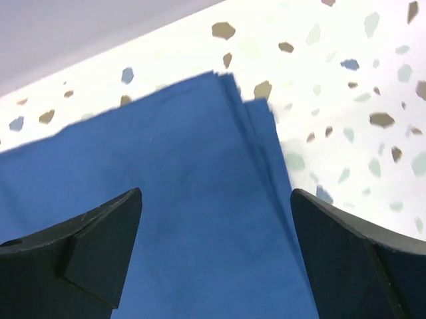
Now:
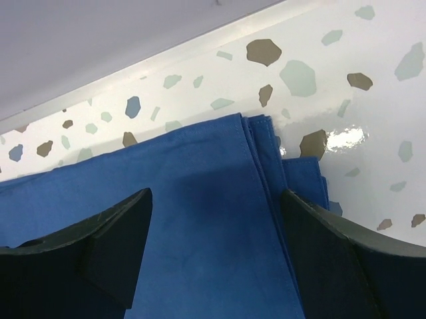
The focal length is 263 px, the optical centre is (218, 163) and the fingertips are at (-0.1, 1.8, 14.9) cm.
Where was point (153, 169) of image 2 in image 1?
[149, 121]
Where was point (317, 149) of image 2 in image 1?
[265, 93]
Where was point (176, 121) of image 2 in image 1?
[164, 84]
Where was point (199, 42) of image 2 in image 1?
[176, 25]
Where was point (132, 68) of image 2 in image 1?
[124, 46]
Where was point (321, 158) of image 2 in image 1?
[268, 98]
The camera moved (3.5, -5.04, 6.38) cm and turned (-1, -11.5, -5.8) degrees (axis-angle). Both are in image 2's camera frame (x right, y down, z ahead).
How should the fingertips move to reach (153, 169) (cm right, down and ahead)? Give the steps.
Match in image 1: (149, 121)
Lens distortion: small
With the camera's turn undone = (149, 121) rotated by (1, 11.5, 5.8) degrees = (208, 114)
Shift in x = 208 − 153 = 55 px
Pixels from centre = 208 − 218 = -10 px
Depth = (focal length × move right − pixels from centre × move ahead) ÷ shift = (263 × 3.5 − (-10) × 6.38) ÷ 55 = (920.5 − (-63.8)) ÷ 55 = 984.3 ÷ 55 = 17.9 cm
Right of the camera = (x − centre x) × depth ÷ focal length = (153 − 218) × 17.9 ÷ 263 = -4.4 cm
Down from the camera = (y − centre y) × depth ÷ focal length = (169 − 163) × 17.9 ÷ 263 = 0.4 cm
Offset = (right, down, depth) − fingertips = (-4.4, 0.4, 17.9) − (-0.1, 1.8, 14.9) = (-4.3, -1.4, 3.0) cm
Between the fingers? no
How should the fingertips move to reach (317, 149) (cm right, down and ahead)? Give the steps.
Match in image 1: (265, 93)
Lens distortion: small
With the camera's turn undone = (265, 93) rotated by (1, 11.5, 5.8) degrees = (330, 92)
Shift in y = 92 − 149 = -57 px
Pixels from centre = 92 − 163 = -71 px
Depth = (focal length × move down − pixels from centre × move ahead) ÷ shift = (263 × (-5.04) − (-71) × 6.38) ÷ (-57) = (-1325.52 − (-452.98)) ÷ (-57) = -872.54 ÷ (-57) = 15.3 cm
Right of the camera = (x − centre x) × depth ÷ focal length = (317 − 218) × 15.3 ÷ 263 = 5.8 cm
Down from the camera = (y − centre y) × depth ÷ focal length = (149 − 163) × 15.3 ÷ 263 = -0.8 cm
Offset = (right, down, depth) − fingertips = (5.8, -0.8, 15.3) − (-0.1, 1.8, 14.9) = (5.9, -2.6, 0.4) cm
Between the fingers? no
